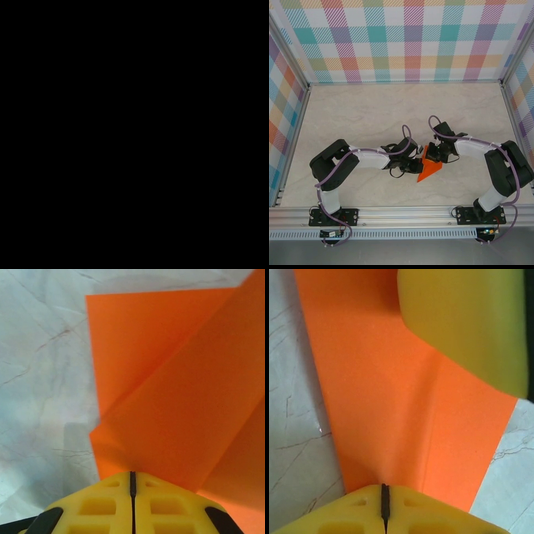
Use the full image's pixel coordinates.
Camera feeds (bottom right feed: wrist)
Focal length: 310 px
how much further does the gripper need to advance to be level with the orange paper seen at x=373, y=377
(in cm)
0.9 centimeters
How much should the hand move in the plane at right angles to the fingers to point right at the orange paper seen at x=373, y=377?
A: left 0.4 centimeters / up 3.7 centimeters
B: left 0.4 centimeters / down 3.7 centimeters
A
